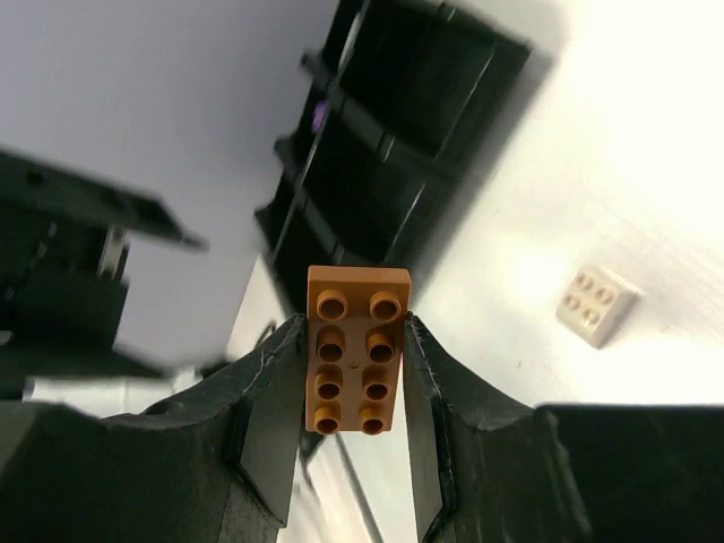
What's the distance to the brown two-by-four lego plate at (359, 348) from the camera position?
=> 14.4 cm
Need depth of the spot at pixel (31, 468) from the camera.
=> 3.4 cm
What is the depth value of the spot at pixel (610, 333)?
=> 29.7 cm
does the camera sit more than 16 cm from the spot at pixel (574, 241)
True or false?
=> true
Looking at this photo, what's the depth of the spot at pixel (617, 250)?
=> 29.7 cm
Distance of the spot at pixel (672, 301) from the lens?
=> 26.7 cm
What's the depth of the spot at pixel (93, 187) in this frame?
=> 22.5 cm
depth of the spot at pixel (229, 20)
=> 60.1 cm
